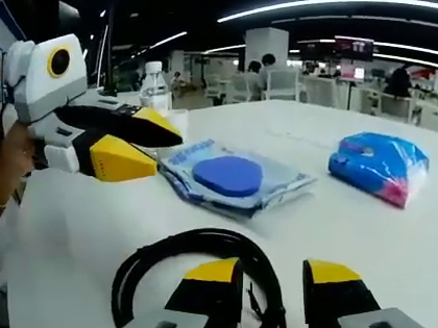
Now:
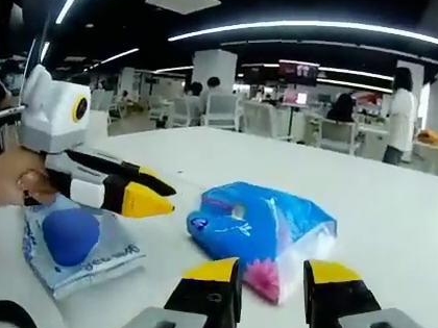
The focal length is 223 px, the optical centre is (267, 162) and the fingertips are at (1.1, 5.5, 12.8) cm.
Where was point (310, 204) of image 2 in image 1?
[414, 147]
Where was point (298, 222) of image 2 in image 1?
[410, 157]
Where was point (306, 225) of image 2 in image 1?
[414, 160]
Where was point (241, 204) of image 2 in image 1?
[370, 147]
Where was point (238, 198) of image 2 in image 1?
[367, 143]
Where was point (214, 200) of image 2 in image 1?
[350, 144]
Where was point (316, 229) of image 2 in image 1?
[418, 164]
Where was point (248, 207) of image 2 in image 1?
[376, 149]
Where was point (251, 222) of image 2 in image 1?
[380, 159]
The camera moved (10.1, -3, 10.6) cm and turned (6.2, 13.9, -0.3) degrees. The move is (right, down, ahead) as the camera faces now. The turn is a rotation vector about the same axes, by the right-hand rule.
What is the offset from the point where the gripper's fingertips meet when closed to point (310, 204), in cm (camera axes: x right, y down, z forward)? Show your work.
Same point in image 1: (414, 147)
Lens distortion: too large to triangulate
Depth by eye ≈ 20.9 cm
Right of the camera = (x - centre x) * depth / focal length = (310 - 267) * 20.9 / 223 = 4.0 cm
Down from the camera = (y - centre y) * depth / focal length = (204 - 162) * 20.9 / 223 = 3.9 cm
From the fingertips = (right, down, depth) - fingertips = (4.0, 3.9, 20.9) - (1.1, 5.5, 12.8) = (2.9, -1.6, 8.1) cm
Would closing now pinch that exact spot? no
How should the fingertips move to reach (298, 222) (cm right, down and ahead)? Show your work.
Same point in image 1: (410, 157)
Lens distortion: too large to triangulate
Depth by eye ≈ 19.0 cm
Right of the camera = (x - centre x) * depth / focal length = (298 - 267) * 19.0 / 223 = 2.6 cm
Down from the camera = (y - centre y) * depth / focal length = (222 - 162) * 19.0 / 223 = 5.1 cm
From the fingertips = (right, down, depth) - fingertips = (2.6, 5.1, 19.0) - (1.1, 5.5, 12.8) = (1.5, -0.4, 6.2) cm
Would closing now pinch that exact spot? no
